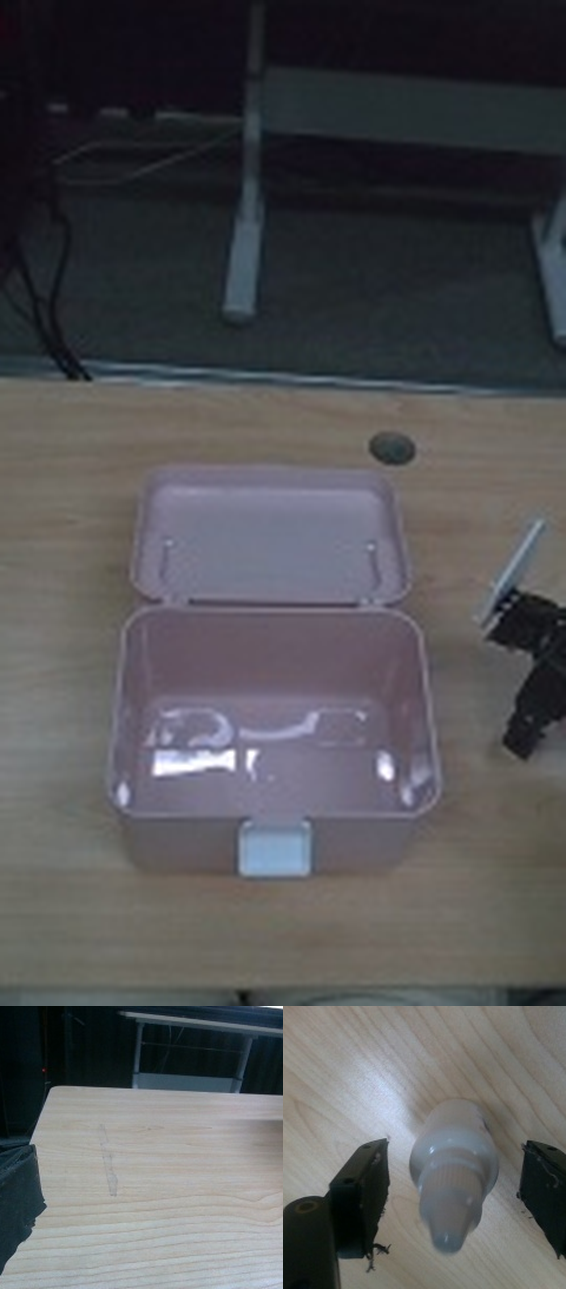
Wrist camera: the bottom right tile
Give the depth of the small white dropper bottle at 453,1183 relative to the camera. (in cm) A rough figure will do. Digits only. 7
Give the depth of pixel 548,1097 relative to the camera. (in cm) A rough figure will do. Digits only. 12
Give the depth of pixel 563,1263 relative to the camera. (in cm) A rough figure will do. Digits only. 15
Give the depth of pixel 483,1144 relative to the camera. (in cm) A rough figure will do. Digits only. 8
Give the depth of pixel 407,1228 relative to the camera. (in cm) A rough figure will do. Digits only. 16
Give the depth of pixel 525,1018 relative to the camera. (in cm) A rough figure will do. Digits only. 11
